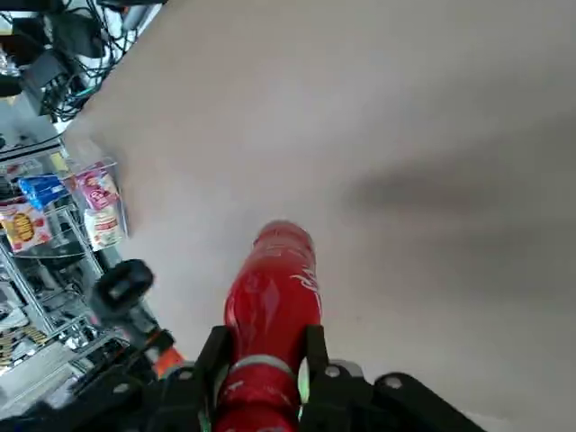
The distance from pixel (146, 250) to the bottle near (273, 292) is 1.11 m.
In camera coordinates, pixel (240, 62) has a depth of 0.58 m.
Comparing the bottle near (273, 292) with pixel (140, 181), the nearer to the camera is the bottle near (273, 292).
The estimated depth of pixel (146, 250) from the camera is 1.16 m.
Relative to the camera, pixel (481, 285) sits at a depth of 0.48 m.
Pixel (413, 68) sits 0.42 m from the camera.
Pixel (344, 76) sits 0.48 m from the camera.
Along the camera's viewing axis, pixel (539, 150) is 0.38 m out.
